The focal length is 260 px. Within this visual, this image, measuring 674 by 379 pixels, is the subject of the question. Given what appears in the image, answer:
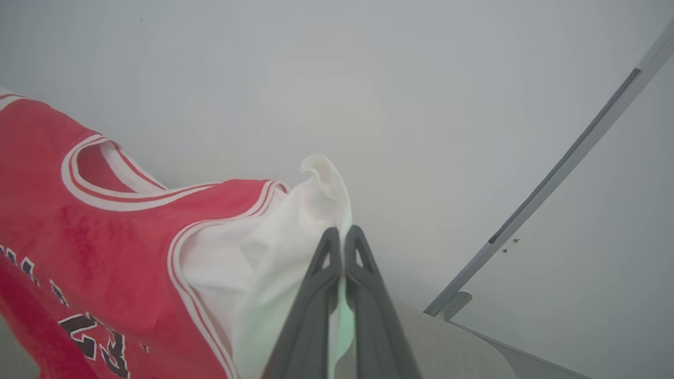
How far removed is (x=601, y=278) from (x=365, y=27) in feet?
2.416

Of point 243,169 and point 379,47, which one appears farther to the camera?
point 243,169

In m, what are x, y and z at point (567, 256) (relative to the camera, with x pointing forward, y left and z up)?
(0.555, -0.509, -0.148)

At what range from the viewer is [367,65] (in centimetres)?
42.1

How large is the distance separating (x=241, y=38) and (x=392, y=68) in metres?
0.264

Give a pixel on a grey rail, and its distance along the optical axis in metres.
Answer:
(553, 184), 0.469 metres

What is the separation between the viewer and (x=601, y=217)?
48.6cm

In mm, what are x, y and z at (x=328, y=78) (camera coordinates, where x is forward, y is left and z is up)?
(449, 13, 191)

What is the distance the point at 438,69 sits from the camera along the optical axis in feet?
1.300

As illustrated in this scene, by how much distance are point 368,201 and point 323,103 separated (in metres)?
0.232

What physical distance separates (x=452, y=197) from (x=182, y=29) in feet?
1.959

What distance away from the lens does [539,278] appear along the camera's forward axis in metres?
0.608

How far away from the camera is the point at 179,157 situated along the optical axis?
2.150 ft

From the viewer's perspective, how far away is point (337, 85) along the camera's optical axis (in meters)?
0.451

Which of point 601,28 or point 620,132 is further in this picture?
point 620,132

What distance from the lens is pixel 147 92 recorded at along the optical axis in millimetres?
567

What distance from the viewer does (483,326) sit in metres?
0.640

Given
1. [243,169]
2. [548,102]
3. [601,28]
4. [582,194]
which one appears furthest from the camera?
[243,169]
